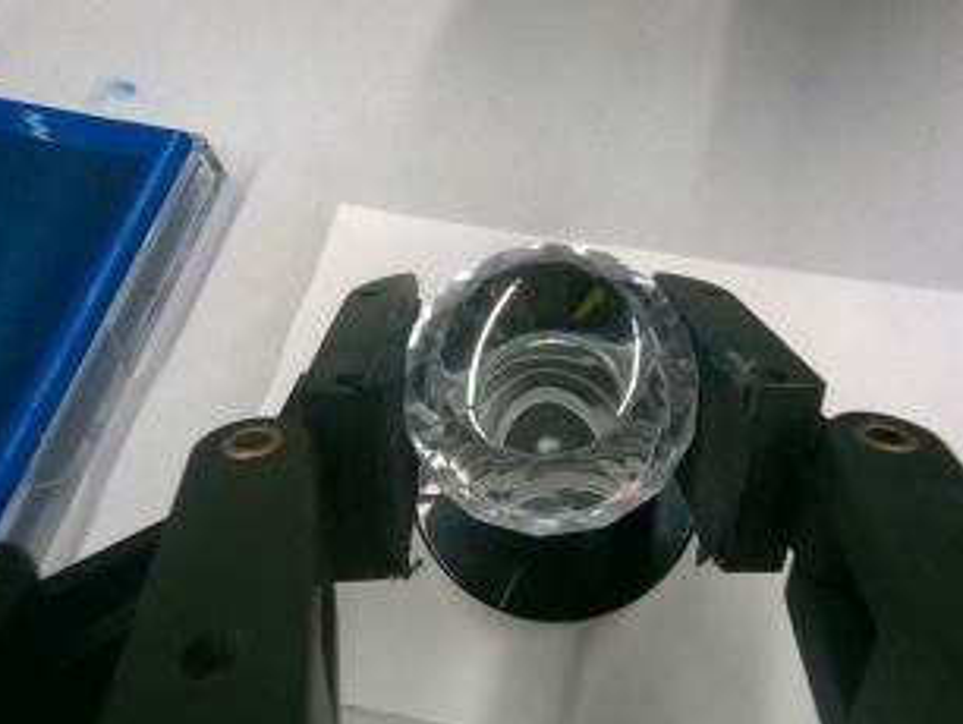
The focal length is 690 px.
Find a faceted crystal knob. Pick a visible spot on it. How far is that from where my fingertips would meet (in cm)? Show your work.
Where the fingertips would meet: at (531, 349), depth ≈ 10.8 cm
Faceted crystal knob: at (586, 313), depth ≈ 8.8 cm
Ahead = object depth - fingertip depth = 8.8 - 10.8 = -2.0 cm
Right of the fingertips ≈ 0.6 cm
Down from the fingertips ≈ -0.4 cm
Total distance = √(ahead² + right² + down²) = √((-2.0)² + 0.6² + (-0.4)²) = 2.1 cm
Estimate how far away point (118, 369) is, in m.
0.148
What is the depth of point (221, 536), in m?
0.063
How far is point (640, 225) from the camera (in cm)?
15.8
